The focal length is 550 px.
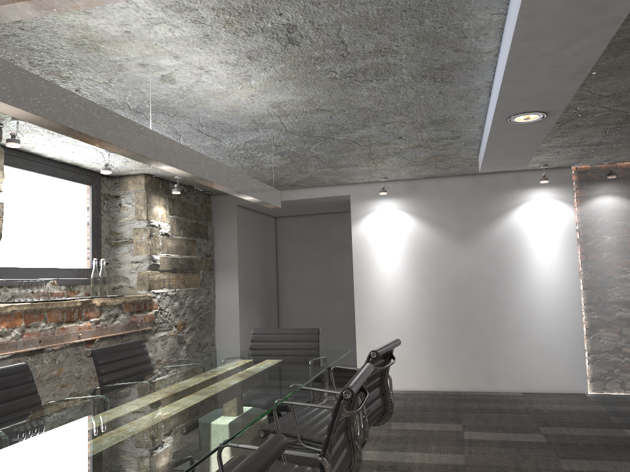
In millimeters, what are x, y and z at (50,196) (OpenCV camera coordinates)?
(-2046, -307, 4215)

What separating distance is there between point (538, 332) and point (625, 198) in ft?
6.36

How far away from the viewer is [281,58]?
2.44 m

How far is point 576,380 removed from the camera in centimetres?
513

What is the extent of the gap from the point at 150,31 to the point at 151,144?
47 cm

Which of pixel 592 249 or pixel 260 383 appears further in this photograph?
pixel 592 249

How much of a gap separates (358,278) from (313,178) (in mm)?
1154

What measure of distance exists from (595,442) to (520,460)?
0.69m

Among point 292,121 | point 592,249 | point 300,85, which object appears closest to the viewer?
point 300,85

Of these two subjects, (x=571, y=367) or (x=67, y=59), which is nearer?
(x=67, y=59)

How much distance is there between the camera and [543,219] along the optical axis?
17.4 ft

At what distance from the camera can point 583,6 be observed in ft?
5.83

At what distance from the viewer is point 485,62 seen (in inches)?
101

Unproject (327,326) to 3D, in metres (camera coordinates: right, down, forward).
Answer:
(0.17, 1.19, 7.14)

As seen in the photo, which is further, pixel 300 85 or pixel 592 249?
pixel 592 249

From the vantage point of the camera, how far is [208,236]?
600 centimetres

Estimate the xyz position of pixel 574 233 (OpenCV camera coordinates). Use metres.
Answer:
(2.48, -0.03, 5.22)

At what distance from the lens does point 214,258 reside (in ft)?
20.1

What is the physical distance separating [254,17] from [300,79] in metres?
0.68

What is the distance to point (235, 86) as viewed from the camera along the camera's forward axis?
279 centimetres

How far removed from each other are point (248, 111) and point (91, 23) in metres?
1.22

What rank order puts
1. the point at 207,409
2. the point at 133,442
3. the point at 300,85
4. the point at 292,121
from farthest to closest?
1. the point at 292,121
2. the point at 300,85
3. the point at 207,409
4. the point at 133,442

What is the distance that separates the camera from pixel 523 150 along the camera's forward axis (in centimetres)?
387
